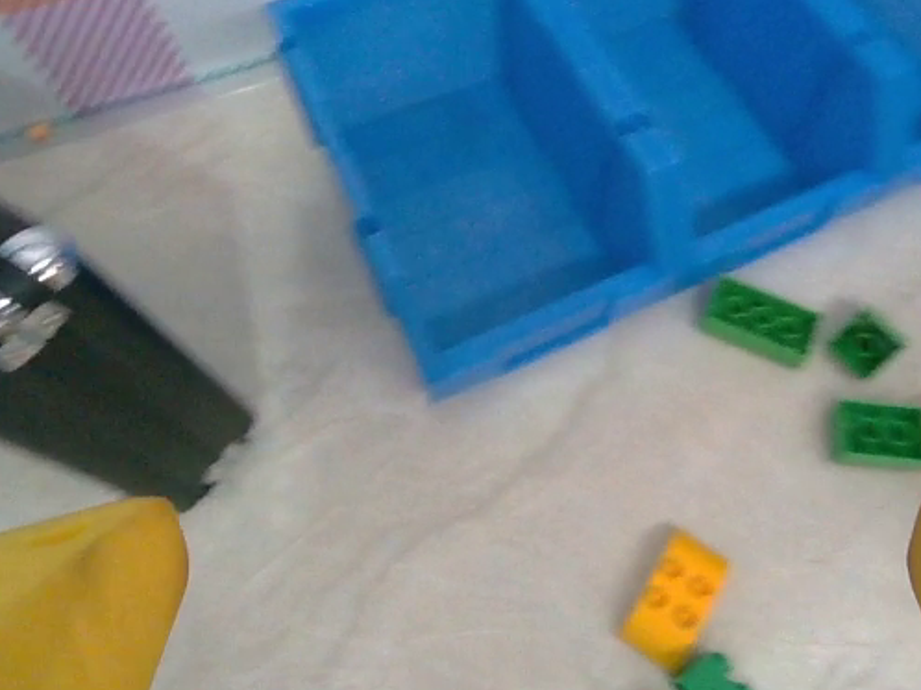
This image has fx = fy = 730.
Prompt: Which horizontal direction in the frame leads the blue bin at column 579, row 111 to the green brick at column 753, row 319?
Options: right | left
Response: right

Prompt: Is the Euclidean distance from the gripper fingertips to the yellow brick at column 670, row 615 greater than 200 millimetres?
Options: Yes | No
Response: Yes

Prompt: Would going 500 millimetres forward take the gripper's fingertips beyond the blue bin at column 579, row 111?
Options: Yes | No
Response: Yes

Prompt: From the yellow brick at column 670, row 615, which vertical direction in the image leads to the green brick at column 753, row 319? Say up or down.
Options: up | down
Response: up

